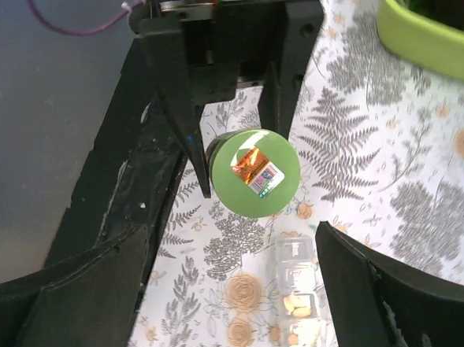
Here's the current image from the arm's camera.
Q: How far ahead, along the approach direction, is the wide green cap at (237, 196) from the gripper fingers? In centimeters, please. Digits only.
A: 2.5
